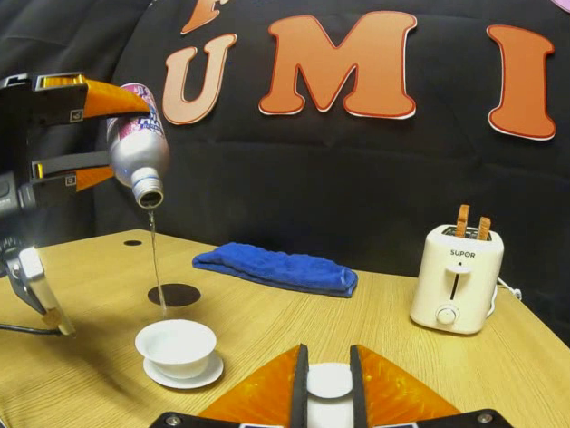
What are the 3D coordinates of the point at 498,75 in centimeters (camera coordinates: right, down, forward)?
(39.9, -31.5, 38.4)

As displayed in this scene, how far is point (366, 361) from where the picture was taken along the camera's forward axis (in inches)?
4.83

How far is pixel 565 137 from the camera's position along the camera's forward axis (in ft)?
1.102

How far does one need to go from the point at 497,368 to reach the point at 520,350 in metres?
0.070

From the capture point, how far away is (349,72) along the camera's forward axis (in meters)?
0.549

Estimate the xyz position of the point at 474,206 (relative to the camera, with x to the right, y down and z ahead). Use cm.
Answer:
(37.4, -2.0, 48.6)

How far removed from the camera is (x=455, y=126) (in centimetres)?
46.6

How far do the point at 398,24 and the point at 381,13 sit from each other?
6.0cm

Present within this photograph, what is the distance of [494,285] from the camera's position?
0.312 meters

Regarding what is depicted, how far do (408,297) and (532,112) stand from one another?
19.33 inches

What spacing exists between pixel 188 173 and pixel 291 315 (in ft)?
1.872

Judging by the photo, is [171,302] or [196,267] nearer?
[171,302]

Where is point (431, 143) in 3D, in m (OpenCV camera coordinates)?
(0.285, -0.161, 0.502)

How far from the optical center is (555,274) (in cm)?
40.0

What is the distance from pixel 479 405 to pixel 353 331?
0.231m

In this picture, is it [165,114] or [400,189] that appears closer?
[400,189]

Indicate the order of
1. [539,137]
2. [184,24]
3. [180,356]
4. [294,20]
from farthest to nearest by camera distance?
[184,24], [294,20], [539,137], [180,356]

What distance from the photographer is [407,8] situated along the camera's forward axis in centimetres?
44.7

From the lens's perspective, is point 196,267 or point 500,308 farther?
point 196,267

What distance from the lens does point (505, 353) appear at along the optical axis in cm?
26.6

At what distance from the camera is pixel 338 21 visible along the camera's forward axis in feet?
1.758

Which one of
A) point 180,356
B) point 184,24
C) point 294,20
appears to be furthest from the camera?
point 184,24

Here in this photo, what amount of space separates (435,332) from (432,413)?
0.357 m
